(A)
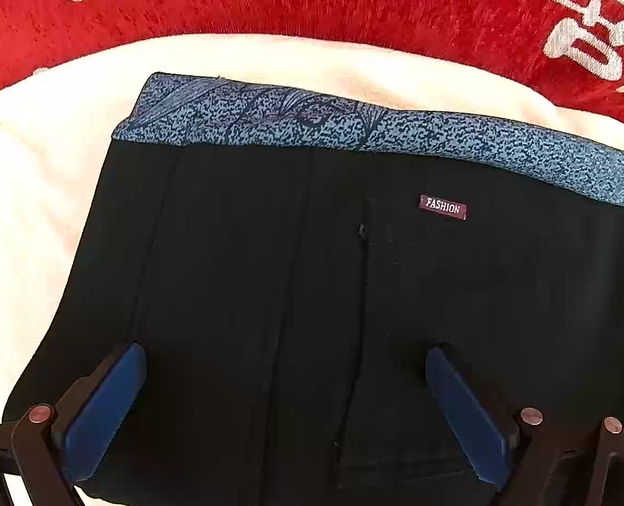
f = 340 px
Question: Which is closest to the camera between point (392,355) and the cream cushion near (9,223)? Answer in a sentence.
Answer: Depth-wise, of point (392,355) and the cream cushion near (9,223), the nearer is point (392,355).

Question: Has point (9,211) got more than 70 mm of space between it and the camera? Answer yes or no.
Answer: Yes

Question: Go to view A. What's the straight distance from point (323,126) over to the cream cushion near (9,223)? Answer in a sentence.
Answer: distance from point (323,126) to the cream cushion near (9,223) is roughly 185 mm

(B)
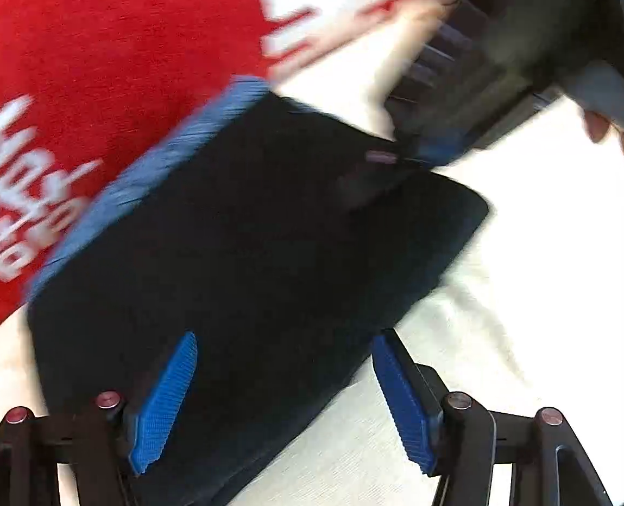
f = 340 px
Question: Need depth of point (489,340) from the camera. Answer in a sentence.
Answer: Point (489,340) has a depth from the camera of 190 mm.

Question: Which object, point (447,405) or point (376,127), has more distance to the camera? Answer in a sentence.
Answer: Given point (447,405) and point (376,127), the farther one from the lens is point (376,127).

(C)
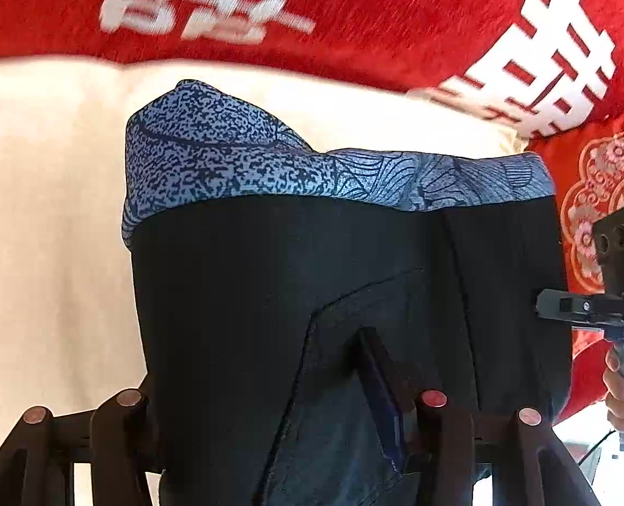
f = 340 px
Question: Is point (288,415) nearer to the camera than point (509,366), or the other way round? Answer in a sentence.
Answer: In this photo, of point (509,366) and point (288,415), the one closer to the camera is point (288,415).

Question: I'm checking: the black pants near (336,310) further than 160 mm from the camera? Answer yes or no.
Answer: No

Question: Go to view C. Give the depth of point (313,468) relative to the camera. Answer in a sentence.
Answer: Seen from the camera, point (313,468) lies at a depth of 105 mm.

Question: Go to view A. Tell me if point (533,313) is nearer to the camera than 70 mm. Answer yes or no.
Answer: No

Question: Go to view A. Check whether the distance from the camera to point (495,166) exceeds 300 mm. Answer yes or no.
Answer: No

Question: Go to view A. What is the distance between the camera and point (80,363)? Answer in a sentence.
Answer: The camera is separated from point (80,363) by 110 mm.

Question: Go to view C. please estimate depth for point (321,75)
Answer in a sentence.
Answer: Point (321,75) sits 307 mm from the camera.

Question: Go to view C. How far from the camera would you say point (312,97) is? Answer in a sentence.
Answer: In camera coordinates, point (312,97) has a depth of 287 mm.

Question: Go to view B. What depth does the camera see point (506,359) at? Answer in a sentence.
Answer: Relative to the camera, point (506,359) sits at a depth of 185 mm.

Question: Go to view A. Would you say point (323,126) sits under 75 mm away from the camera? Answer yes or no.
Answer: No

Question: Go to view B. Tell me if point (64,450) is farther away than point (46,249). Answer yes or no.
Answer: No

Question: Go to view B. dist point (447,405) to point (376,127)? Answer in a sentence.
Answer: The real-world distance between point (447,405) and point (376,127) is approximately 257 mm.

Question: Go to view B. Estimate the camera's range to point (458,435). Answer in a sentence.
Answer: The camera is separated from point (458,435) by 67 mm.

